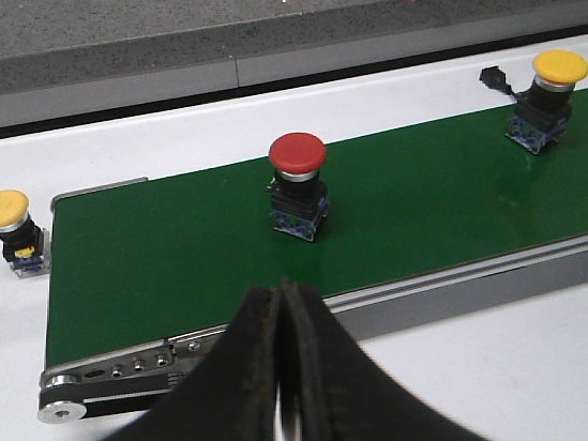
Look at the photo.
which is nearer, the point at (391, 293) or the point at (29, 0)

The point at (391, 293)

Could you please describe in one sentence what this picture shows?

A long dark green panel with a metal frame lies on a white surface, with a red-capped dark piece on it and yellow-capped dark pieces toward the left and right, while a blurry dark shape reaches in from the bottom.

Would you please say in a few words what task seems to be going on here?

Possibly handling or placing the capped pieces

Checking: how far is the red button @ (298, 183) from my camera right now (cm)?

About 35.0 cm

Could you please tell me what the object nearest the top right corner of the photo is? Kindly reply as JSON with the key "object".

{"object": "a dark block-shaped piece with a round yellow-orange cap"}

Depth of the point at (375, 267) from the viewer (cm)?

About 37.1 cm

